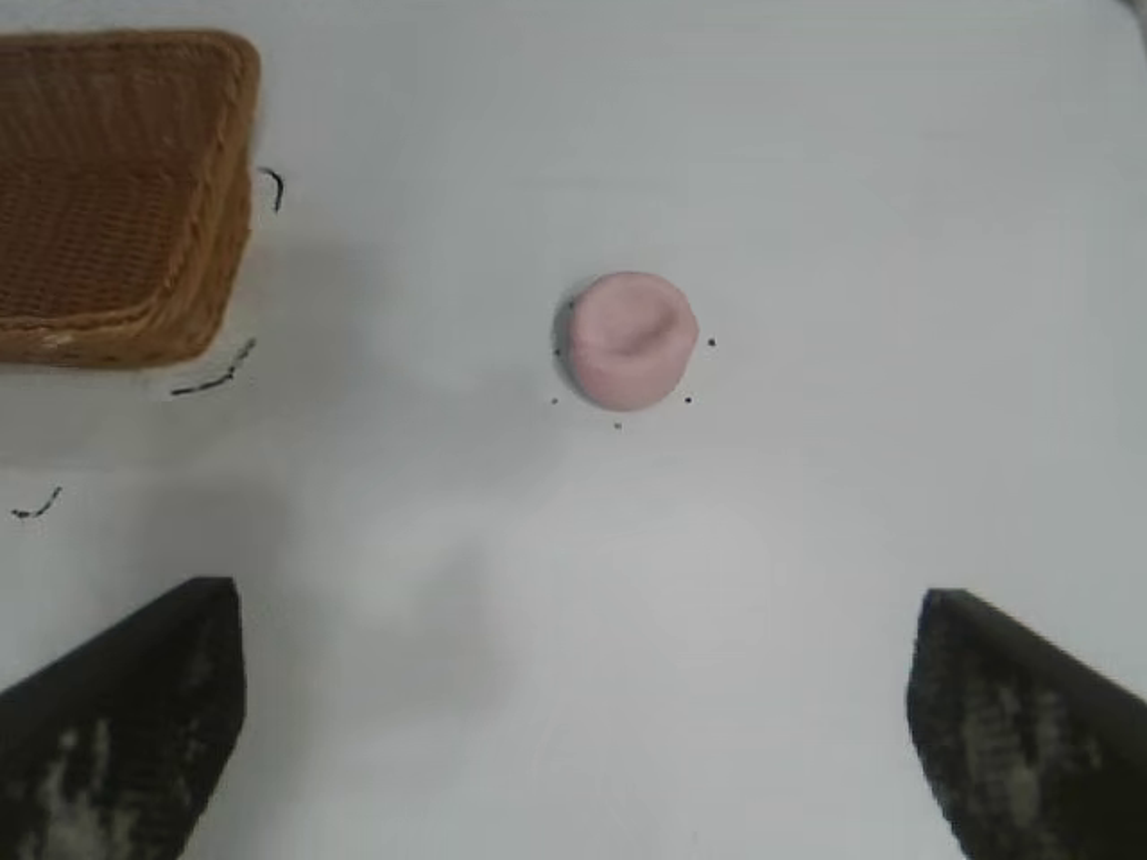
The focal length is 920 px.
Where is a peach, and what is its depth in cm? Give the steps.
Pixel: (626, 339)
Edge pixels: (625, 273), (625, 411)
Size in the image = 411 − 273 = 138 px
Physical size ≈ 6.5 cm
Distance = focal length × physical size / size in the image = 920 × 6.5 / 138 = 43.3 cm
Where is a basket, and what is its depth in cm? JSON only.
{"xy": [117, 199], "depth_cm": 52.0}
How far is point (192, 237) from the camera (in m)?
0.417
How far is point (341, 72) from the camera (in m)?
0.573
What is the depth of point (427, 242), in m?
0.505
